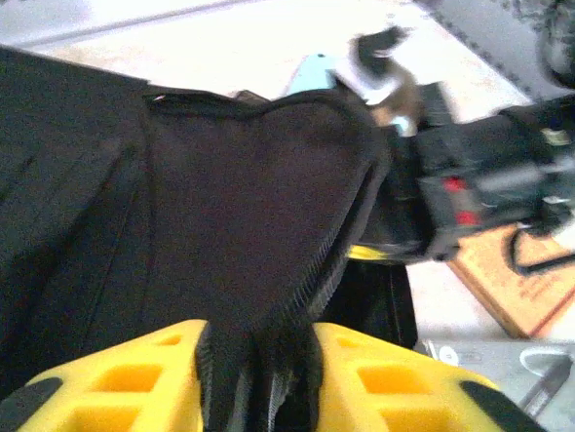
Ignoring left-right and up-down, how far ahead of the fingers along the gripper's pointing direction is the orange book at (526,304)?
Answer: 0.207 metres
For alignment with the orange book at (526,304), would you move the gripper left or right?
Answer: Right
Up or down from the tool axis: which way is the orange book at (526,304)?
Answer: Down
